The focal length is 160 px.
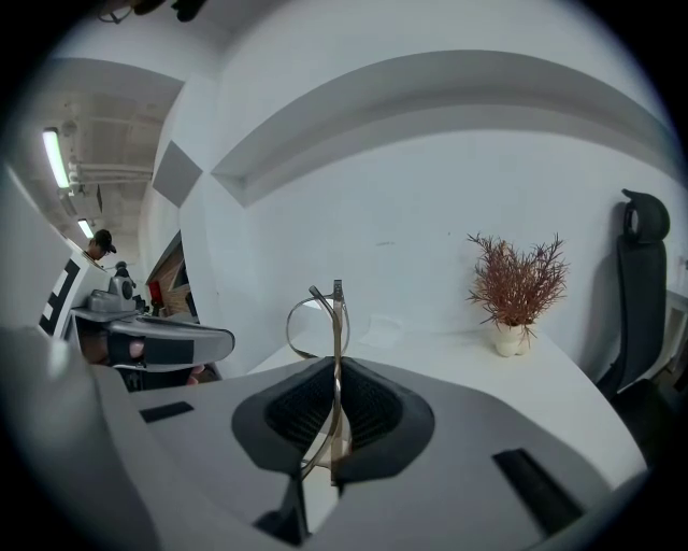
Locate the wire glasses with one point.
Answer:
(317, 315)

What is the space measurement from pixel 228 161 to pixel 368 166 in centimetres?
53.3

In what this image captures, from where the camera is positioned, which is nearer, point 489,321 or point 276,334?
point 489,321

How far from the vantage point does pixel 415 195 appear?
0.387 metres

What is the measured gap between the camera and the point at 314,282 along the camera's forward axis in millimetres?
563

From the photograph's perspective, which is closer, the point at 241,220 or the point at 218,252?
the point at 218,252

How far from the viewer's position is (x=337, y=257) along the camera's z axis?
0.511 meters

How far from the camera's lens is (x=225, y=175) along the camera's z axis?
0.548 meters

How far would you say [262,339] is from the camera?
0.667 m

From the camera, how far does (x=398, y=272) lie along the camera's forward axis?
0.445 meters

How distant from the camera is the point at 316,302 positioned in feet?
1.910

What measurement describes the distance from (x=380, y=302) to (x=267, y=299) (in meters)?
0.492

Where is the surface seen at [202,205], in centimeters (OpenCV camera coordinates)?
(-55.2, -27.8, 49.1)

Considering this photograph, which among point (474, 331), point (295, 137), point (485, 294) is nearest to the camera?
point (485, 294)

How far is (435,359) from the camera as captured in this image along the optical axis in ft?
1.080

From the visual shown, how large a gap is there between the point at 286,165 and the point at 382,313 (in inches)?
24.62

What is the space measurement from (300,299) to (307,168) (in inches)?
18.70

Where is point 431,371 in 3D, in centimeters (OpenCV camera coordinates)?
(19.3, 20.9, 29.8)
